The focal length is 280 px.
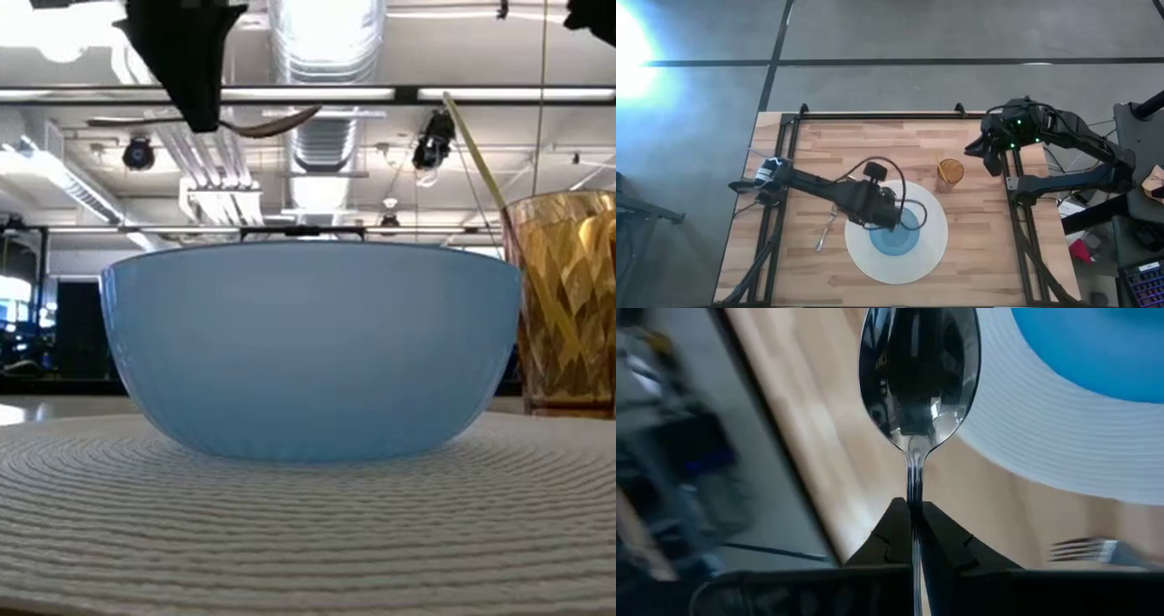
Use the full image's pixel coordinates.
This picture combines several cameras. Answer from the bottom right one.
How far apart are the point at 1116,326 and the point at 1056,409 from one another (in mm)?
68

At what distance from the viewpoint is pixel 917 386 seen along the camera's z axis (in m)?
0.10

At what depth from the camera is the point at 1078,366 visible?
0.578 ft

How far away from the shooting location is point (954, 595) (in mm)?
62

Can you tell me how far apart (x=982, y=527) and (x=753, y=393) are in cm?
40.4

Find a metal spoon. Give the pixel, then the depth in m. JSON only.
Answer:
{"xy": [921, 377], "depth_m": 0.095}

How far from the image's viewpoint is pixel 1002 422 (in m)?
0.27

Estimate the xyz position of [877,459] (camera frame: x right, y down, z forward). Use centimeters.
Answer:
(-2.0, -0.9, 37.6)

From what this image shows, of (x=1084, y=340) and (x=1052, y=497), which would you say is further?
(x=1052, y=497)

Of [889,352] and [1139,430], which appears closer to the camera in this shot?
[889,352]

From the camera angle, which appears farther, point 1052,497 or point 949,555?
point 1052,497

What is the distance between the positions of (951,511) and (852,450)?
160mm

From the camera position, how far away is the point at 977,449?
29.2cm

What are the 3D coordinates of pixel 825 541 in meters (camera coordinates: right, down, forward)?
(-0.123, 0.139, 0.514)

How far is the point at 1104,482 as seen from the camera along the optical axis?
23.8 cm

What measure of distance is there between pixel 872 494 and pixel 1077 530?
25.2cm

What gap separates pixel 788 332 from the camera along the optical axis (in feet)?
1.24

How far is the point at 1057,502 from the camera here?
26.7 cm
